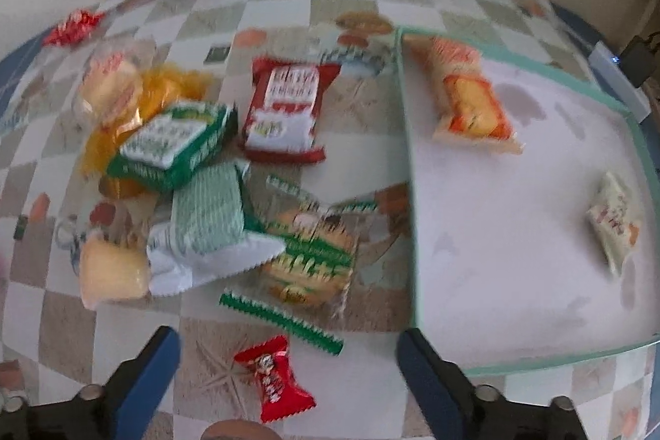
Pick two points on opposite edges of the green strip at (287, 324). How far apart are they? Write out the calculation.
Actual size ~ 6.8 cm
Opposite edges: (221, 294), (342, 349)
Size in pixels = sqrt((342 - 221)**2 + (349 - 294)**2) = 133 px
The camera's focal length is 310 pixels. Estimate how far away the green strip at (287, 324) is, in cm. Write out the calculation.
Distance from the camera = focal length * actual size / size in pixels = 310 * 6.8 / 133 = 15.8 cm
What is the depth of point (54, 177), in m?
0.216
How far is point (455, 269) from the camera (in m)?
0.156
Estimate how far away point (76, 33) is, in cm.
26.5
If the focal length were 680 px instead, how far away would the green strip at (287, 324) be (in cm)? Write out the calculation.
Distance from the camera = focal length * actual size / size in pixels = 680 * 6.8 / 133 = 34.8 cm
